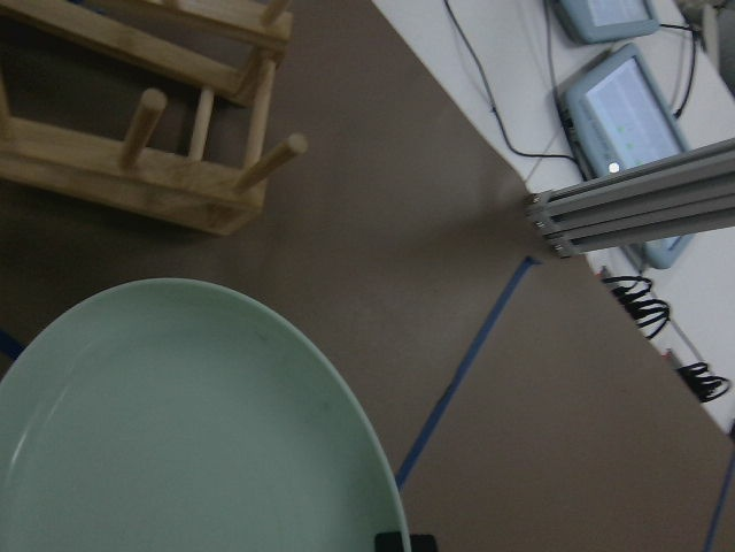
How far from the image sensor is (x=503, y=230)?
564mm

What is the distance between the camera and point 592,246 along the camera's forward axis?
1.744 ft

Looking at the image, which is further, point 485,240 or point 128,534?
point 485,240

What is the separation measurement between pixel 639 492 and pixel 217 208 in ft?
1.844

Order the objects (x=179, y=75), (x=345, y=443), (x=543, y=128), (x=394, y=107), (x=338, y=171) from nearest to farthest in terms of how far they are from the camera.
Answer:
(x=345, y=443), (x=179, y=75), (x=338, y=171), (x=394, y=107), (x=543, y=128)

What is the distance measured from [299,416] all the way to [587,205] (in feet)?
1.310

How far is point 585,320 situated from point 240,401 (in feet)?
1.634

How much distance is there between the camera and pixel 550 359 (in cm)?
56.7

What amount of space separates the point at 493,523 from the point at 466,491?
4.4cm

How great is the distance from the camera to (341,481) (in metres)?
0.199

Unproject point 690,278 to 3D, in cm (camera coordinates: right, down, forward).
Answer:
(51.2, 0.0, 84.6)

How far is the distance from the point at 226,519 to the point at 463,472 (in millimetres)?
322

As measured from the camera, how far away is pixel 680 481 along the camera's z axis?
26.14 inches

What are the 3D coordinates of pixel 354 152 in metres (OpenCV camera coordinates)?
(-0.012, -0.112, 0.473)

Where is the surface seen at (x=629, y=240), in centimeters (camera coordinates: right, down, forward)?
(25.0, -3.6, 50.9)

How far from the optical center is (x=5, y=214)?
0.319 meters

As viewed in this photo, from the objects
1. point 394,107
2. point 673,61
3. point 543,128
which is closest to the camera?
point 394,107

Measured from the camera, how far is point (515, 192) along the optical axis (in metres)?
0.590

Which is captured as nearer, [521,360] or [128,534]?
[128,534]

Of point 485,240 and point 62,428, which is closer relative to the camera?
point 62,428

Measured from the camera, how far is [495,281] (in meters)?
0.544

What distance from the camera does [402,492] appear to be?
0.443 metres

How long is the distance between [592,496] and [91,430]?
52.3cm
